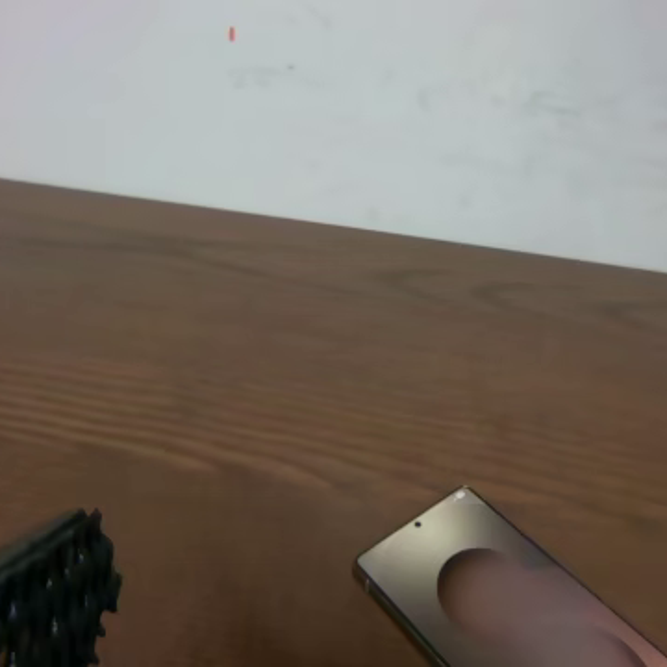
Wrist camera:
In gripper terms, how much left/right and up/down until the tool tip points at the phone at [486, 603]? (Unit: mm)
right by 35, then down by 148
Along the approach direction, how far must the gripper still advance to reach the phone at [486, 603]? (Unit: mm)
112
